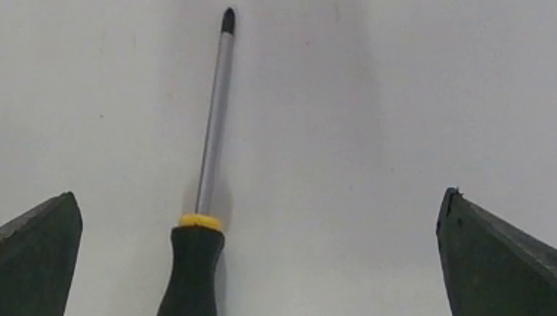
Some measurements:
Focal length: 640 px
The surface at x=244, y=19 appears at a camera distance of 28.3 cm.
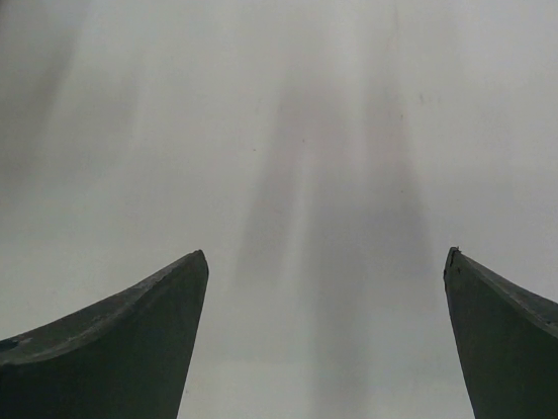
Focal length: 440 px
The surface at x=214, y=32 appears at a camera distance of 32.7 cm.
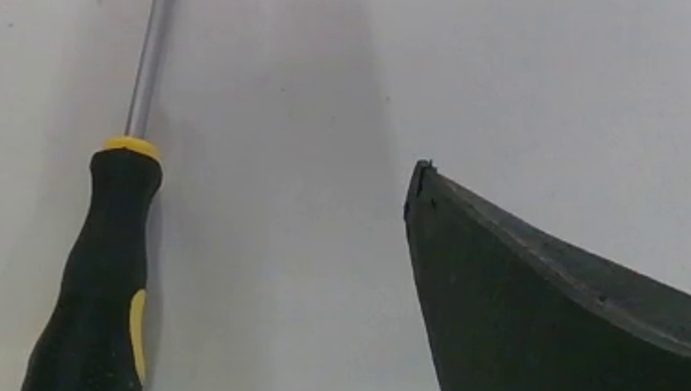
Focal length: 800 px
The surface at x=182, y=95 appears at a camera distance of 24.1 cm.
